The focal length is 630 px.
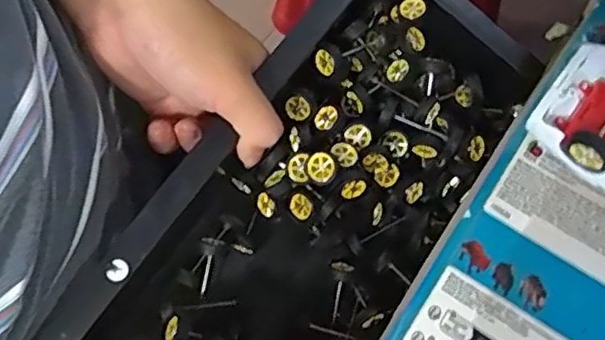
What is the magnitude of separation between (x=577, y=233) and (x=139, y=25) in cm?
23.6

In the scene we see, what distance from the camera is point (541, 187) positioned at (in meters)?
0.298

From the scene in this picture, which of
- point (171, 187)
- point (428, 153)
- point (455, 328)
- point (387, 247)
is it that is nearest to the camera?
point (455, 328)

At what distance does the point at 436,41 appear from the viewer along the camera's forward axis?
15.77 inches

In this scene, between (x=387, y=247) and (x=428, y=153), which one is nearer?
(x=428, y=153)

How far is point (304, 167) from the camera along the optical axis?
36.4 cm

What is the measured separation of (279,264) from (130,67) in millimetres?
160

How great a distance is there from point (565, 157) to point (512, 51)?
13.4 centimetres

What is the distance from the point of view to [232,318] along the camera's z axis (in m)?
0.404

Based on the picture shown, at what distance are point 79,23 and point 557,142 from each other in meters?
0.244

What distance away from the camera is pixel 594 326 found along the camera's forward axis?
10.89 inches

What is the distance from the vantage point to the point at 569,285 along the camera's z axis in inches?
11.15

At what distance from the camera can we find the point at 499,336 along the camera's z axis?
0.277 m

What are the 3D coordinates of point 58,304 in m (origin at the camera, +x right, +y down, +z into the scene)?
(-0.118, 0.065, 0.317)

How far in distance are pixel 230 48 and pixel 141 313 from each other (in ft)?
0.613

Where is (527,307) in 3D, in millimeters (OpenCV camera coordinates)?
(104, 63, 282)

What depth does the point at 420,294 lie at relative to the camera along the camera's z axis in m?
0.290

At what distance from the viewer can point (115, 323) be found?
0.417 meters

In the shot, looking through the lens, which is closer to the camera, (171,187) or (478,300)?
(478,300)

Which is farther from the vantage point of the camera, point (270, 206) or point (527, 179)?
point (270, 206)

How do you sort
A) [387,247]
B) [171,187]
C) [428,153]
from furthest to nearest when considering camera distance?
[387,247]
[428,153]
[171,187]

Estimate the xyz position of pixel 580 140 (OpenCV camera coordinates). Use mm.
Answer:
(122, -13, 267)

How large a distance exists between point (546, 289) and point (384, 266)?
150 mm
